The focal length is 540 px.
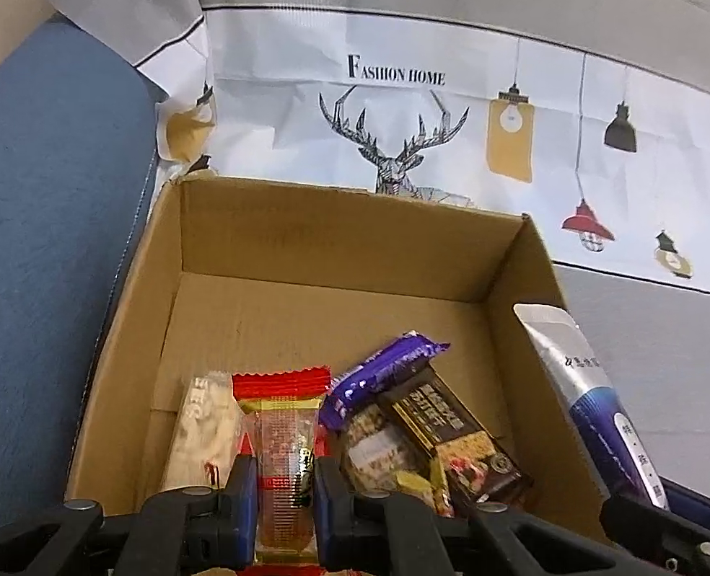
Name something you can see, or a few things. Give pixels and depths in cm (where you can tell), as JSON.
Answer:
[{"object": "open cardboard box", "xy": [519, 302]}, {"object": "dark brown chocolate bar", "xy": [454, 441], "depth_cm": 31.7}, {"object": "purple wrapper", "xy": [390, 370], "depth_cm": 36.1}, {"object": "pale nougat bar", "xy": [200, 427], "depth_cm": 31.2}]

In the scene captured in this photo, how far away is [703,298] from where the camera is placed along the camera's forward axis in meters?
0.583

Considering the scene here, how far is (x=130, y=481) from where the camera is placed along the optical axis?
0.942 ft

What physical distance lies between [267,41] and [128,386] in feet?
1.417

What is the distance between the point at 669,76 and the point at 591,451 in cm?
67.5

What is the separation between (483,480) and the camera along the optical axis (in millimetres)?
300

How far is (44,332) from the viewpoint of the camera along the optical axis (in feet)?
0.884

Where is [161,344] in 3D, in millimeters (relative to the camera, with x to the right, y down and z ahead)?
(-142, 41, 376)

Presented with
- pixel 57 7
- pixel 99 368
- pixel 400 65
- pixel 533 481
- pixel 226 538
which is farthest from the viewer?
pixel 400 65

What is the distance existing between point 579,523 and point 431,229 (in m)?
0.235

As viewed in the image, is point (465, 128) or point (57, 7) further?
point (465, 128)

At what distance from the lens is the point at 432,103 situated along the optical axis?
632 mm

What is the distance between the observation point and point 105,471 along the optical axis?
0.246m

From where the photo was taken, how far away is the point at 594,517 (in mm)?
267

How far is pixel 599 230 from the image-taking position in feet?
2.025

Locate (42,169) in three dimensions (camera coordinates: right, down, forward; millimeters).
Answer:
(-217, -90, 328)

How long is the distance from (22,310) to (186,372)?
13.6cm
